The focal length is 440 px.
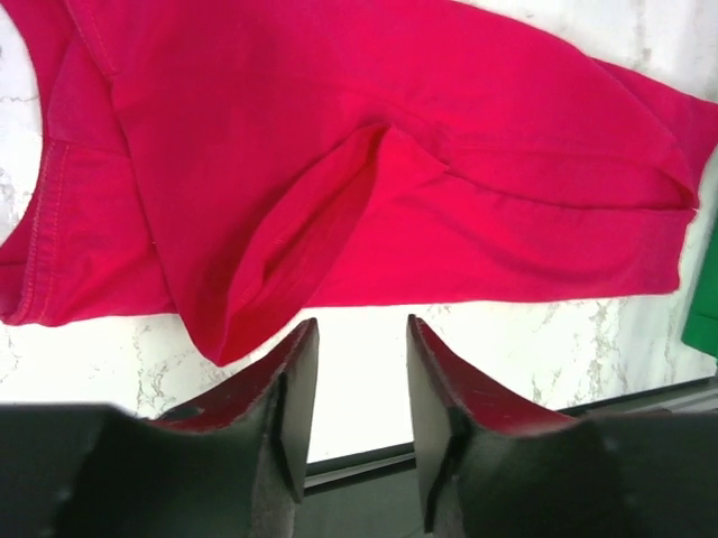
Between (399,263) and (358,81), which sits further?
(399,263)

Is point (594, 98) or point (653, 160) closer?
point (594, 98)

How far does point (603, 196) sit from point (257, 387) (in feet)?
1.470

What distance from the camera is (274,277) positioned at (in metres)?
0.275

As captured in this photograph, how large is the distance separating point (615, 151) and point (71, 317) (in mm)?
469

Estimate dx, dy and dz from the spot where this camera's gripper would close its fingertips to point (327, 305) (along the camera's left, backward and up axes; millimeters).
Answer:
(26, -167, -6)

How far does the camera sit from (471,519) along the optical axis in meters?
0.064

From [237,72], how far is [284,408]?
0.728 feet

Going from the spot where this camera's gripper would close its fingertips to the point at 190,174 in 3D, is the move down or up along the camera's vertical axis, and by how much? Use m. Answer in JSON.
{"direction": "up", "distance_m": 0.073}

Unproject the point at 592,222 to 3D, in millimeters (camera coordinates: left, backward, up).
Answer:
(-228, -437, 49)

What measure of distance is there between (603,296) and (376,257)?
298mm

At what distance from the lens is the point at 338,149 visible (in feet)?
0.910

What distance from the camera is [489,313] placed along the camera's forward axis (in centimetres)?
40.6

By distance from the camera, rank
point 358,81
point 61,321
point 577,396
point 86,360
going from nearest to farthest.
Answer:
point 61,321
point 86,360
point 358,81
point 577,396

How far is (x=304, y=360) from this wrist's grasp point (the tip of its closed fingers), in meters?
0.041

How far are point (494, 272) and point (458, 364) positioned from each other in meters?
0.305

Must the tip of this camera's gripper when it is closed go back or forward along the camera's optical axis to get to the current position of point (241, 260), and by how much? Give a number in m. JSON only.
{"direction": "forward", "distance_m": 0.112}

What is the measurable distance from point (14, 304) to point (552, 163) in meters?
0.400

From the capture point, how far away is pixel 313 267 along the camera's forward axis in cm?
28.5

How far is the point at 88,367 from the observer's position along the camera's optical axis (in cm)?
25.3

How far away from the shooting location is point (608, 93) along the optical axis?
1.316ft

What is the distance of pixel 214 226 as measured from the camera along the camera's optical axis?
0.261 metres

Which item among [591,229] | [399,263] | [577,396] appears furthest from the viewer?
[577,396]

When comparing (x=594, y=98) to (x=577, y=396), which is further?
(x=577, y=396)

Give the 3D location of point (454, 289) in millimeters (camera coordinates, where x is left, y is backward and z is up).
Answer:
(-76, -371, -16)

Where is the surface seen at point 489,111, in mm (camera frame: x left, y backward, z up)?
(-97, -340, 124)

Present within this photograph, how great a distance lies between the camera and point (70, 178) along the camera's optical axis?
8.72 inches
